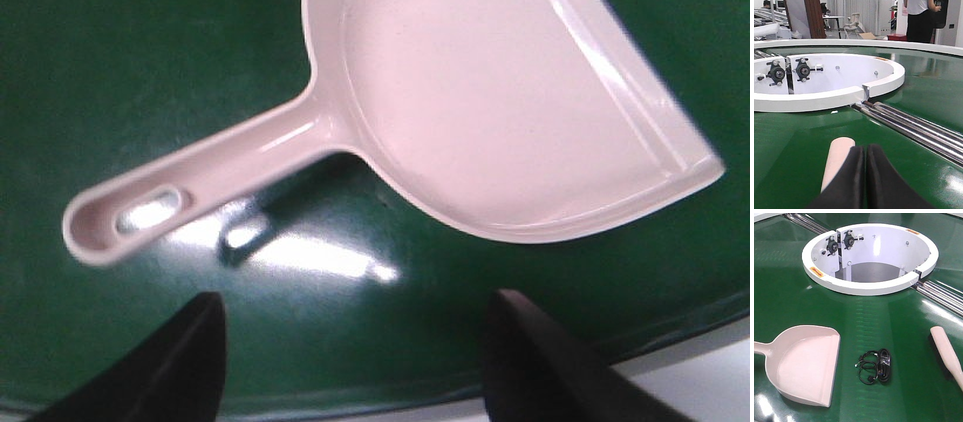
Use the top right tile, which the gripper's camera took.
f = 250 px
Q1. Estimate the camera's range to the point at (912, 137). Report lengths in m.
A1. Close to 0.510m.

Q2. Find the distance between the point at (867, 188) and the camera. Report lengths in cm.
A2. Around 10.0cm.

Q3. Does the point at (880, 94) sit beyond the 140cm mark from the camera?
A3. no

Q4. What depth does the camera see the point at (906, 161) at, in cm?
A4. About 43.4cm from the camera.

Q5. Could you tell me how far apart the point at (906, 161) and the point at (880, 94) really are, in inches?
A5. Approximately 12.2in.

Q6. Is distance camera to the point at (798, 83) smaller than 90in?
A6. yes

